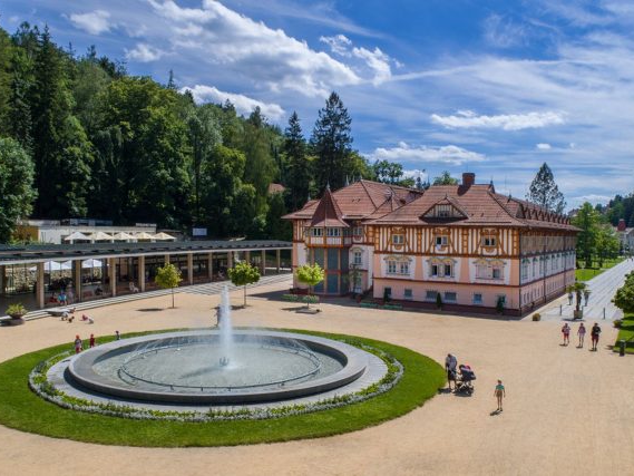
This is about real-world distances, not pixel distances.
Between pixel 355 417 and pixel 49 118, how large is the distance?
66.4 meters

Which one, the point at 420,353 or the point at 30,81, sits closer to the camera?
the point at 420,353

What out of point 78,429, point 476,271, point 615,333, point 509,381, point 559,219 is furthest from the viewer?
point 559,219

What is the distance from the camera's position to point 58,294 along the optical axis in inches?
1724

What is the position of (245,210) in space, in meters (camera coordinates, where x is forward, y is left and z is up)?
(79.35, 10.21, 3.99)

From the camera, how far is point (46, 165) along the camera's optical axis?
71.6 meters

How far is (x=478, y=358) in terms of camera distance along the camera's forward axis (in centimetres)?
2768

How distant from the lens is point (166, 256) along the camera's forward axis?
2188 inches

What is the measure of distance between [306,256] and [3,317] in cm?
2678

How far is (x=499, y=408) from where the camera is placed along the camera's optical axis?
19.9m

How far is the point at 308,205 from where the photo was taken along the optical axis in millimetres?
58584

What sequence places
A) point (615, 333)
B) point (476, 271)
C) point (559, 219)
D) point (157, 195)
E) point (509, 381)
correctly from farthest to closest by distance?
1. point (157, 195)
2. point (559, 219)
3. point (476, 271)
4. point (615, 333)
5. point (509, 381)

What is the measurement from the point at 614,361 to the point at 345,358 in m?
13.6

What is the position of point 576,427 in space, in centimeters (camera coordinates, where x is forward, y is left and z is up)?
(1811, -857, -625)

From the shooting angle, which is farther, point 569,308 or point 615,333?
point 569,308

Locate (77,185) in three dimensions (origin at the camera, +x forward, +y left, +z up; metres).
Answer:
(72.55, 31.24, 6.83)

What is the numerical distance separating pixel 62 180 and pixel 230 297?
35.1 meters

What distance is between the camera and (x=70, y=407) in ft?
63.3

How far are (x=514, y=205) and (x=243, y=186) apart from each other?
43268 millimetres

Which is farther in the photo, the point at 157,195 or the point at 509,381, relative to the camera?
the point at 157,195

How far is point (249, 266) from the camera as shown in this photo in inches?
1802

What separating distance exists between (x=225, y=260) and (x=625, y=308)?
46.2 metres

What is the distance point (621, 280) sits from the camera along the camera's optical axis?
236ft
